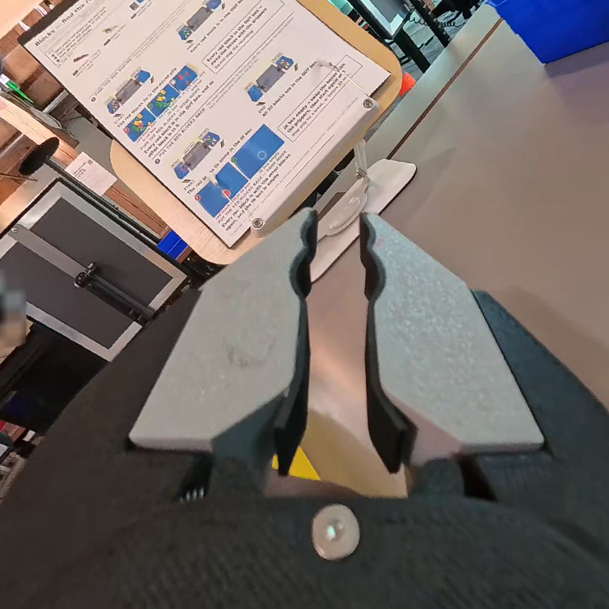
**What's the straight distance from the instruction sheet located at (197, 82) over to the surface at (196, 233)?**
approximately 19.2 cm

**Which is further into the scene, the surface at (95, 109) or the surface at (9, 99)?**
the surface at (9, 99)

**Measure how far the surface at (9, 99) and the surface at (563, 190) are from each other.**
approximately 503.0 cm

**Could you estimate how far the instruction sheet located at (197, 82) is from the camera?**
approximately 48.8 cm

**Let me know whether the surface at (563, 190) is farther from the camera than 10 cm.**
yep

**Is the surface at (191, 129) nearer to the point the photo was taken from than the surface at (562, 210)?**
nope

